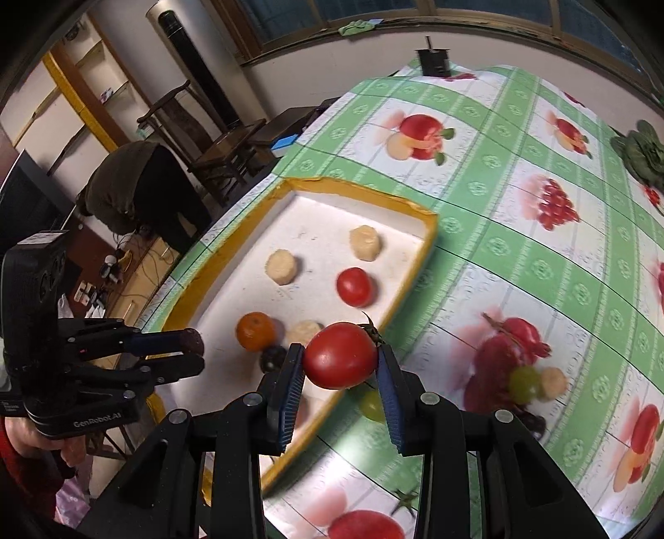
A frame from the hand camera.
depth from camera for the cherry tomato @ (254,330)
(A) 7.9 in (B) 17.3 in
A
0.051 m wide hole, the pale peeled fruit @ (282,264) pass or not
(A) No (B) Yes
B
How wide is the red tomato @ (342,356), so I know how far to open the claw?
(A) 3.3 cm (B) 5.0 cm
A
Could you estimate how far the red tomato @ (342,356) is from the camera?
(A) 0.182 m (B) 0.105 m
B
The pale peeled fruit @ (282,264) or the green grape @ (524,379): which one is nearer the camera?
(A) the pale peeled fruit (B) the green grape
B
